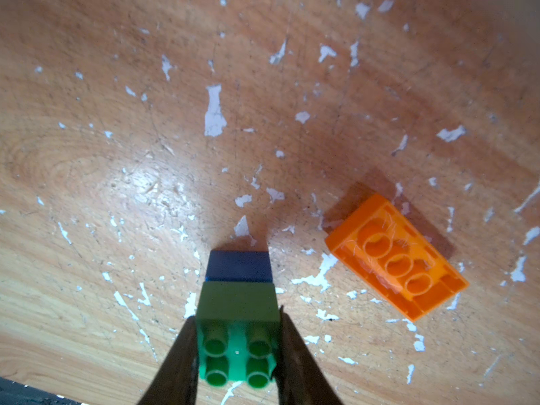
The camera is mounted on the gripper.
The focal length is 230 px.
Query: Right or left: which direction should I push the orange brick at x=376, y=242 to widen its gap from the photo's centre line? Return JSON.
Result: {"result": "right"}
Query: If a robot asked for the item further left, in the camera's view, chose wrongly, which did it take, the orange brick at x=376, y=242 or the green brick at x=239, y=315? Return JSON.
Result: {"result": "the orange brick"}
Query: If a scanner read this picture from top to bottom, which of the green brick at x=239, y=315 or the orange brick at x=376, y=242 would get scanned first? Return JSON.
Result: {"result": "the orange brick"}
